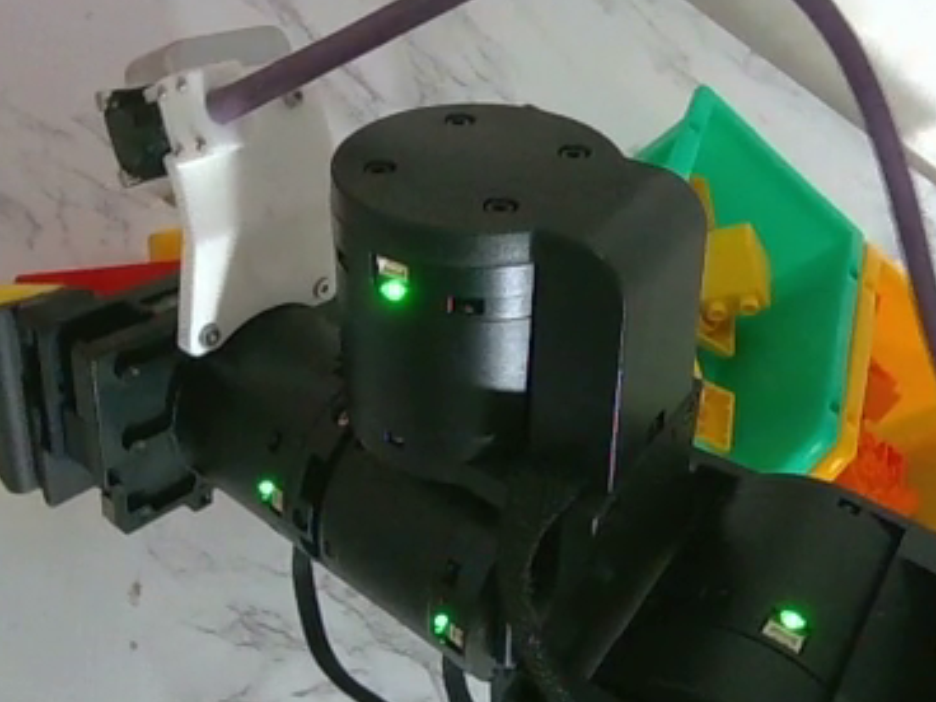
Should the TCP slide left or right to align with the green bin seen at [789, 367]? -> Right.
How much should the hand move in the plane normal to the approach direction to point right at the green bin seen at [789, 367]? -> Right by 0.164 m; down by 0.191 m.
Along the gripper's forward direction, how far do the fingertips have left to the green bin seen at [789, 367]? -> 0.323 m.
